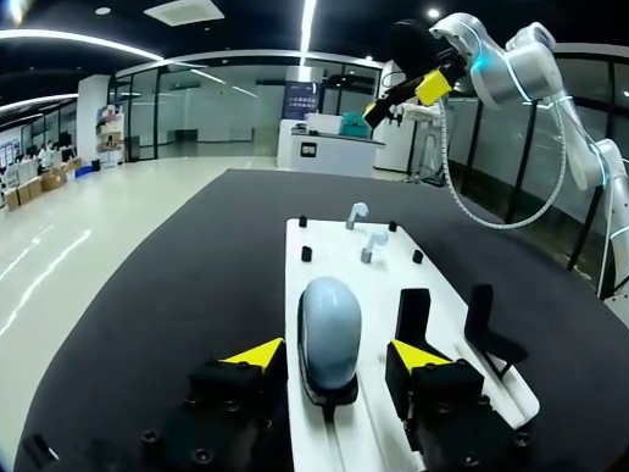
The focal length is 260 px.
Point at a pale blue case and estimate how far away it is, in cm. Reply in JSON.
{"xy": [328, 336], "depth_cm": 9.7}
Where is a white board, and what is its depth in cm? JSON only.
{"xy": [354, 456], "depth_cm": 9.0}
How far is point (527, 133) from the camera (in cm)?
221.8
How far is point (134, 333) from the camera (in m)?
0.13
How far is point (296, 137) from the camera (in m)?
2.35
